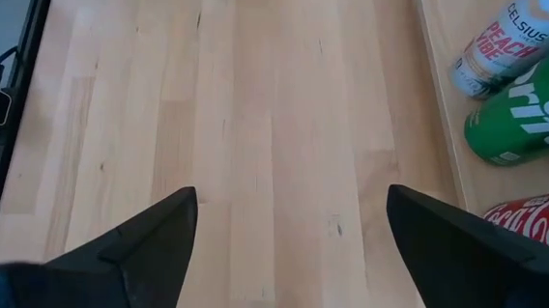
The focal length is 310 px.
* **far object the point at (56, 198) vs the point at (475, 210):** the point at (56, 198)
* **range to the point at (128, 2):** 44.4 cm
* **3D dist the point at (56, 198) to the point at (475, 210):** 45.2 cm
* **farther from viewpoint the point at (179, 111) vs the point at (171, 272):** the point at (179, 111)
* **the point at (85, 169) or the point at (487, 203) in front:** the point at (487, 203)
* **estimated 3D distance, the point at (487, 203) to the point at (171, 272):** 31.2 cm
